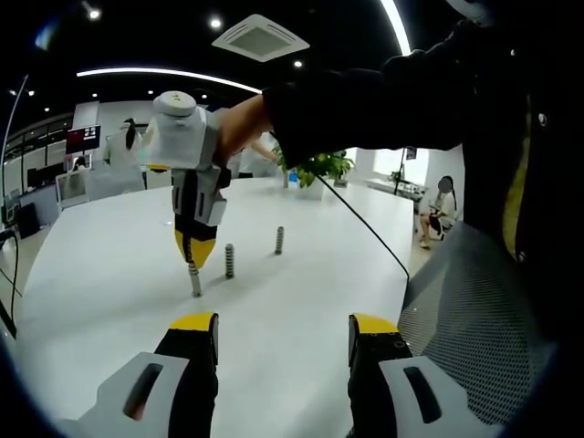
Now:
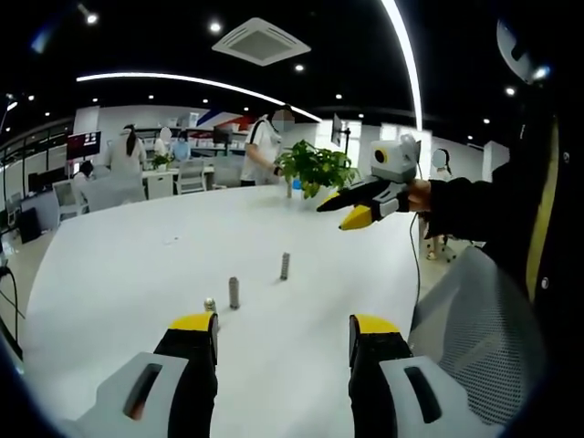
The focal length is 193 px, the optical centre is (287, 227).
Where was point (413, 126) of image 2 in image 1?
hidden
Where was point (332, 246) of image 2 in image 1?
[326, 229]
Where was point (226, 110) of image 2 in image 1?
[225, 106]
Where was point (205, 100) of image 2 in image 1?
[204, 96]
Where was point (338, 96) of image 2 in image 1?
hidden
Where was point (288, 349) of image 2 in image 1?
[280, 313]
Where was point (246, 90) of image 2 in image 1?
[245, 86]
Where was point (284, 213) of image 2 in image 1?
[280, 201]
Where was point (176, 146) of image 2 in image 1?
hidden
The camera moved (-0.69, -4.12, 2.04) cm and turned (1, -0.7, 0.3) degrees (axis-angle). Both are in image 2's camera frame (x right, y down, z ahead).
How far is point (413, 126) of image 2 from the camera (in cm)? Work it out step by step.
Same point in image 1: hidden, so can't triangulate
Depth ≈ 412.2 cm
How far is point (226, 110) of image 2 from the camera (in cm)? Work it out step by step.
Same point in image 1: (225, 106)
Lens distortion: too large to triangulate
Depth ≈ 517.9 cm
